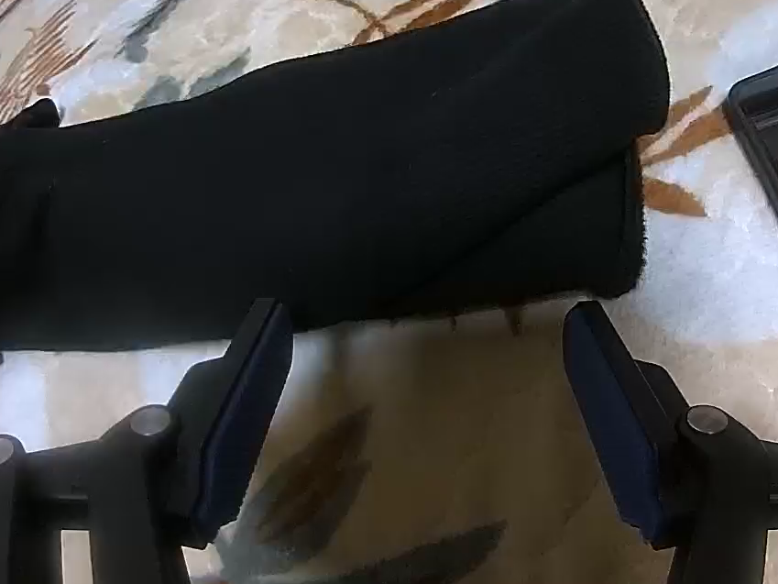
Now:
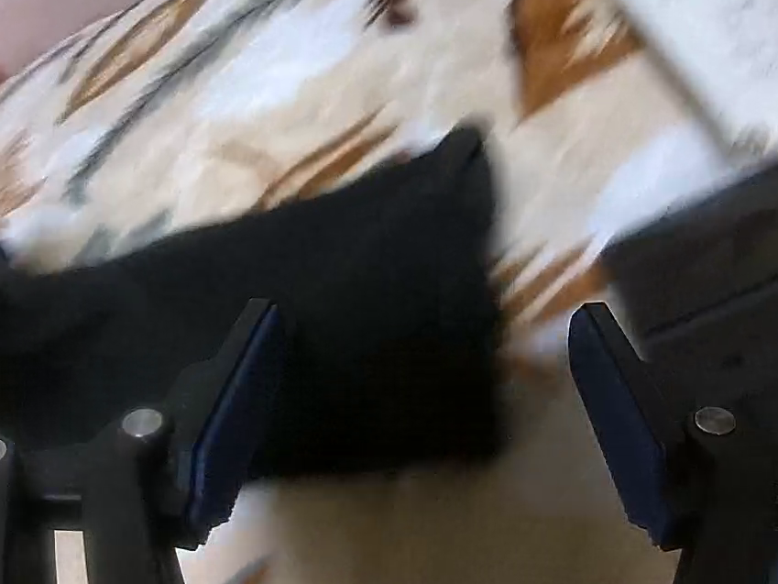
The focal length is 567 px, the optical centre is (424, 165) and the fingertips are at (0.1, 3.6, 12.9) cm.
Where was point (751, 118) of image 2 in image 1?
out of view
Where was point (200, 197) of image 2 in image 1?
[285, 39]
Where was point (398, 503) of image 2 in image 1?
[521, 339]
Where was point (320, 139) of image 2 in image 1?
out of view
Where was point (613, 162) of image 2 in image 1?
[729, 20]
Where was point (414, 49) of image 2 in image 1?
out of view
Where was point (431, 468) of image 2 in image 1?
[558, 301]
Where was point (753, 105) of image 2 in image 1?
out of view
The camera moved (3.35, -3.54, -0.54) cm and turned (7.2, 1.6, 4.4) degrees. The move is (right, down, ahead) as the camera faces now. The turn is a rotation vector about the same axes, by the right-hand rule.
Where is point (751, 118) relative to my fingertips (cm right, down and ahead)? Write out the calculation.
Match in image 1: out of view, so can't triangulate
Depth ≈ 15.9 cm
Right of the camera ≈ 10.5 cm
Down from the camera ≈ -1.5 cm
From the fingertips = (right, down, depth) − fingertips = (10.5, -1.5, 15.9) − (0.1, 3.6, 12.9) = (10.4, -5.1, 3.0) cm
Between the fingers? no
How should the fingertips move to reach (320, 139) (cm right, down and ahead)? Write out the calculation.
Match in image 1: out of view, so can't triangulate
Depth ≈ 25.2 cm
Right of the camera = (x − centre x) × depth / focal length = (320 − 424) × 25.2 / 567 = -4.6 cm
Down from the camera = (y − centre y) × depth / focal length = (139 − 165) × 25.2 / 567 = -1.2 cm
From the fingertips = (right, down, depth) − fingertips = (-4.6, -1.2, 25.2) − (0.1, 3.6, 12.9) = (-4.7, -4.8, 12.3) cm
Between the fingers? no
